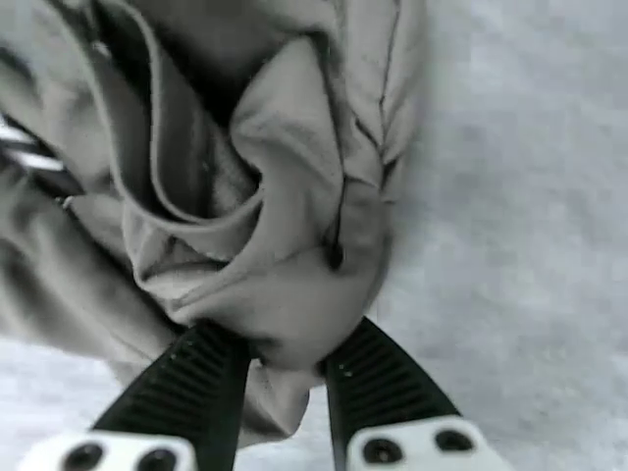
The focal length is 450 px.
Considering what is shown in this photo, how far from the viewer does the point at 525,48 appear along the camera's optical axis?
0.129 m

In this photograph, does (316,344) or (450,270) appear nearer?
(316,344)

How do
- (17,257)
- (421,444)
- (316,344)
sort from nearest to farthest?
(421,444) → (316,344) → (17,257)

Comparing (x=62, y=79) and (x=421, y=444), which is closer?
(x=421, y=444)

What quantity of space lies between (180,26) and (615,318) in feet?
0.609

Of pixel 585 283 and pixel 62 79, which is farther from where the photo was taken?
pixel 585 283

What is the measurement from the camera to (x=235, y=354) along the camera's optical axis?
0.346 feet

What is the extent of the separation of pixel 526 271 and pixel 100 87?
0.494ft

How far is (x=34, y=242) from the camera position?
14.1 cm

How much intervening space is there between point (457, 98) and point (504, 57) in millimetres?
17

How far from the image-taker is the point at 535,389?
192mm

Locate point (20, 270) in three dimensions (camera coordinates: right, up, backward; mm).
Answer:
(-92, -13, -146)

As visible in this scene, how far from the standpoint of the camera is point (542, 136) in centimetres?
14.0

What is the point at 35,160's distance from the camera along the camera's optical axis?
0.452 ft

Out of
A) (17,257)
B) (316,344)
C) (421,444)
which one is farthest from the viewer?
(17,257)

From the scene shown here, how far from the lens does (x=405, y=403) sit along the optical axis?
0.279 ft

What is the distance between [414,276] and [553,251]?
49 millimetres

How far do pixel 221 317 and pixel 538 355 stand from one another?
13.9 centimetres

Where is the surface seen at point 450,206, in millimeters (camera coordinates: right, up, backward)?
(50, 8, -152)

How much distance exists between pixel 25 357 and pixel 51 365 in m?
0.011

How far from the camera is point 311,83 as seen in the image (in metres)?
0.110

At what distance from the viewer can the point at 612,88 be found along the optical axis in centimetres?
13.2

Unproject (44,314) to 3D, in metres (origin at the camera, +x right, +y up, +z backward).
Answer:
(-0.086, -0.028, -0.148)
